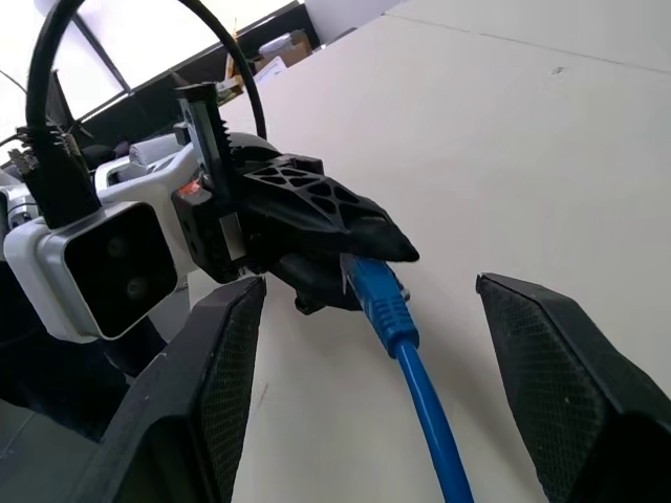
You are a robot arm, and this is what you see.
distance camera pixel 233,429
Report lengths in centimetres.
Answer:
7.2 centimetres
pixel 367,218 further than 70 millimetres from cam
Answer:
Yes
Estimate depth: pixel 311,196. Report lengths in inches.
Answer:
5.3 inches
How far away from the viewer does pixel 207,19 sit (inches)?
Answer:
6.6 inches
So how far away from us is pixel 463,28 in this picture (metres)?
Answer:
0.499 metres
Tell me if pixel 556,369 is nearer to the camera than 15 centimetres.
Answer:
Yes
